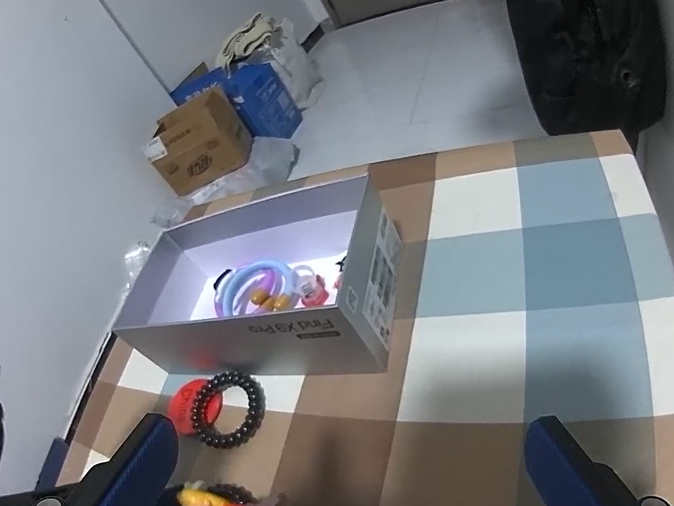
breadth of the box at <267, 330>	4.6in.
